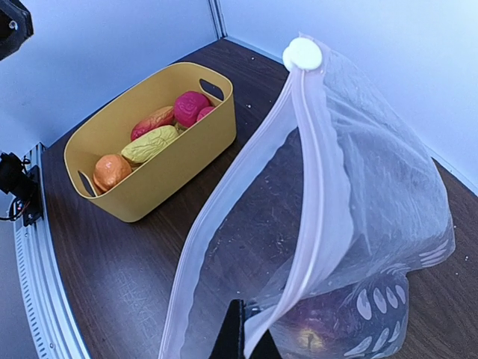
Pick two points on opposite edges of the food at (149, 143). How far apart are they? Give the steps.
True span: about 11.3 cm
Edge pixels: (127, 159), (175, 127)
Span in pixels = sqrt((175 - 127)^2 + (159 - 127)^2) = 58 px
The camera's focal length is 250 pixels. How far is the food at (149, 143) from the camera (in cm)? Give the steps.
Depth = focal length * true span / span in pixels = 250 * 11.3 / 58 = 48.7 cm
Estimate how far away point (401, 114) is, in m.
0.439
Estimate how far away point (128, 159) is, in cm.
46.1
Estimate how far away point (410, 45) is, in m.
0.337
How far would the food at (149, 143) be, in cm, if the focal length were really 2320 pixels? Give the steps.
Depth = focal length * true span / span in pixels = 2320 * 11.3 / 58 = 452.0 cm
